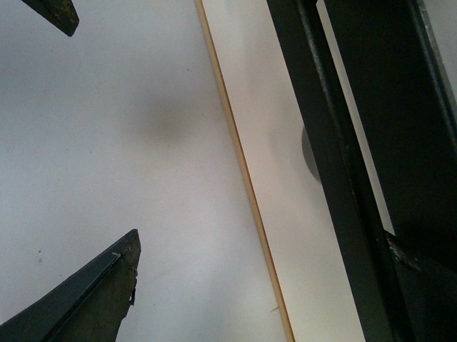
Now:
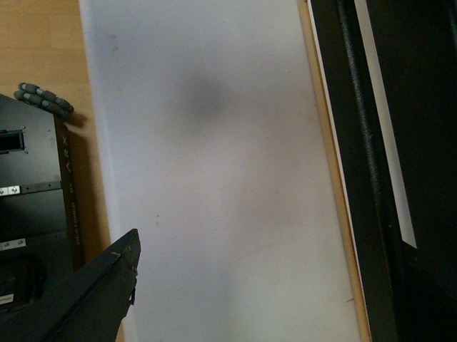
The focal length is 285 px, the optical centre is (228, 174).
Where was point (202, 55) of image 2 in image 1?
[81, 57]
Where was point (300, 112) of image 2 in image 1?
[205, 112]
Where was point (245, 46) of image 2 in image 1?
[133, 43]
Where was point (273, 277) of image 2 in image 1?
[187, 298]
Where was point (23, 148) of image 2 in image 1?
out of view
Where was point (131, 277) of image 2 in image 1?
on the gripper
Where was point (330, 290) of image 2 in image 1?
[254, 301]
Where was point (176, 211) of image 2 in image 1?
[63, 240]
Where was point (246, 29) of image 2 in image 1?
[134, 23]
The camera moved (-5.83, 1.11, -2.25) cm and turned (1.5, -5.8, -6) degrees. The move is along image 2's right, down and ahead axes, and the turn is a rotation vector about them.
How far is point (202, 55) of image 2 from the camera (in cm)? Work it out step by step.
Same point in image 1: (81, 57)
Lens distortion: small
Without the rotation = (81, 57) rotated by (-1.5, 5.8, 6) degrees = (129, 58)
Shift in x = 129 - 202 = -73 px
Pixels from centre = 129 - 228 = -99 px
Depth = (focal length * move right - pixels from centre * move ahead) / shift = (285 * (-5.83) - (-99) * (-2.25)) / (-73) = (-1661.55 - 222.75) / (-73) = -1884.3 / (-73) = 25.8 cm
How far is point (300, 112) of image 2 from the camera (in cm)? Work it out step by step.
Same point in image 1: (205, 112)
Lens distortion: small
Without the rotation = (205, 112) rotated by (-1.5, 5.8, 6) degrees = (240, 119)
Shift in x = 240 - 300 = -60 px
Pixels from centre = 240 - 228 = 12 px
Depth = (focal length * move right - pixels from centre * move ahead) / shift = (285 * (-5.83) - 12 * (-2.25)) / (-60) = (-1661.55 - (-27)) / (-60) = -1634.55 / (-60) = 27.2 cm
